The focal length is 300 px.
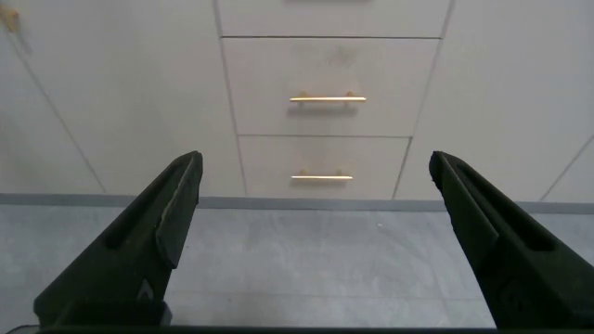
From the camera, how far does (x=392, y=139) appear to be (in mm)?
709

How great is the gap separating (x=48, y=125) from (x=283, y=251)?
647mm

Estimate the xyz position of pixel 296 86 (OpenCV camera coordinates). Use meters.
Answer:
(0.004, -0.161, 0.620)

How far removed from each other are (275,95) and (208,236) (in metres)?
0.461

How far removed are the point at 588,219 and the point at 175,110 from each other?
1204 millimetres

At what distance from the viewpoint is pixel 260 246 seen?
838 millimetres

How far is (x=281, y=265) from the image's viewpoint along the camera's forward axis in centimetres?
79.7

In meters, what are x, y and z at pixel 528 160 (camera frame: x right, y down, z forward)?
(0.585, -0.013, 0.754)

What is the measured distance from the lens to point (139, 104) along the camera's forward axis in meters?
0.661

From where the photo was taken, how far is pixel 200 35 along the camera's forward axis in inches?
21.79

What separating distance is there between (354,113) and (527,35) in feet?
1.099

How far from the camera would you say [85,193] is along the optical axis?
881mm

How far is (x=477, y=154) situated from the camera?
738 mm

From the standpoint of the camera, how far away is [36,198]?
3.012 feet

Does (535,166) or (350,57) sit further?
(535,166)

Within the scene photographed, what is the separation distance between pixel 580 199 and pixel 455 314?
532 millimetres

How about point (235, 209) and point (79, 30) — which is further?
point (235, 209)

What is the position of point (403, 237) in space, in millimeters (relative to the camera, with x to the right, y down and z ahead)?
(305, 202, 853)

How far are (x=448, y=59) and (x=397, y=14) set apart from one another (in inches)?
5.52

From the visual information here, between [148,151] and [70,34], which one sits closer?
[70,34]

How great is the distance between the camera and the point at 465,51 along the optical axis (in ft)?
1.840
